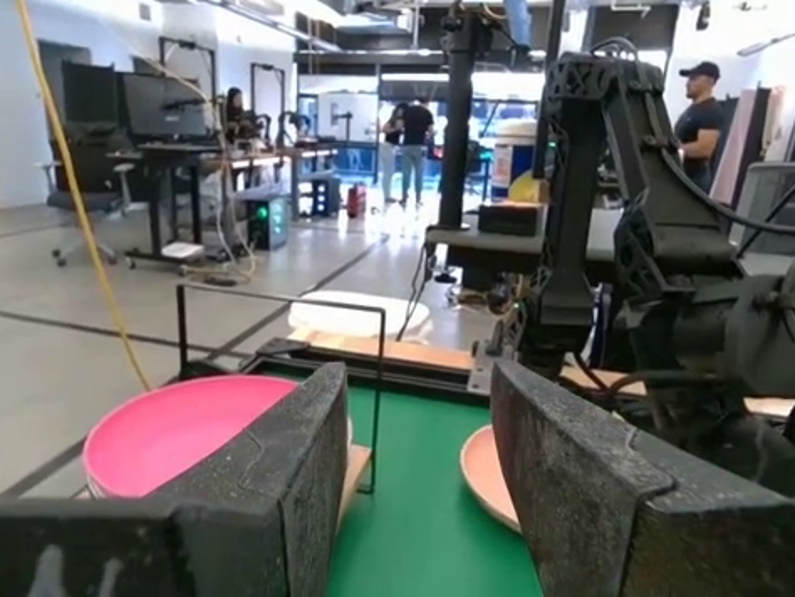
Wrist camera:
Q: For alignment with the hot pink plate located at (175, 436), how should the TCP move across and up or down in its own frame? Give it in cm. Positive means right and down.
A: -17.5, 20.5
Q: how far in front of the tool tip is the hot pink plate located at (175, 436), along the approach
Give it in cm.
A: 28.8
